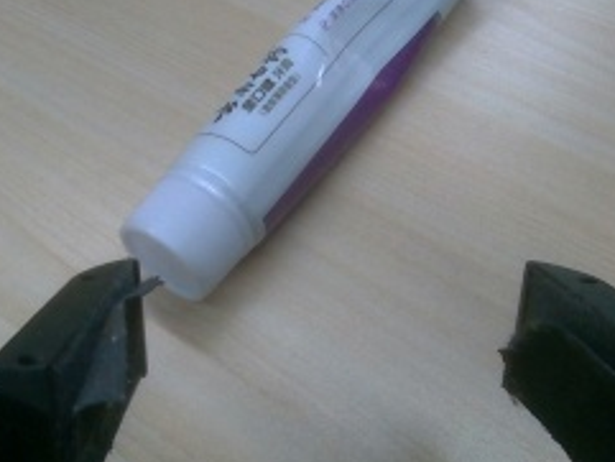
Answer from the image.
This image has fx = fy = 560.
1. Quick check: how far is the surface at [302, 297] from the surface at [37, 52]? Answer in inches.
5.2
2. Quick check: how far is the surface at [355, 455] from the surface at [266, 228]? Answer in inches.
2.3
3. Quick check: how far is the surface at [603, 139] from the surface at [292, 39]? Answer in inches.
4.2
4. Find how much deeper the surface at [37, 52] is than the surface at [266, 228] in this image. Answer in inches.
2.1
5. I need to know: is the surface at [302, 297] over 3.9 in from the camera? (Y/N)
Y
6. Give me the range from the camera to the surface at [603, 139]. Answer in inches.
7.3
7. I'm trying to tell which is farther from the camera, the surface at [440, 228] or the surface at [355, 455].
surface at [440, 228]
